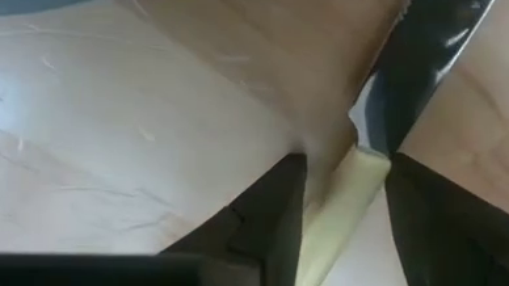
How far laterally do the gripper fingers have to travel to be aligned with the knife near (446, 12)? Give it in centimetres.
1.7 centimetres right
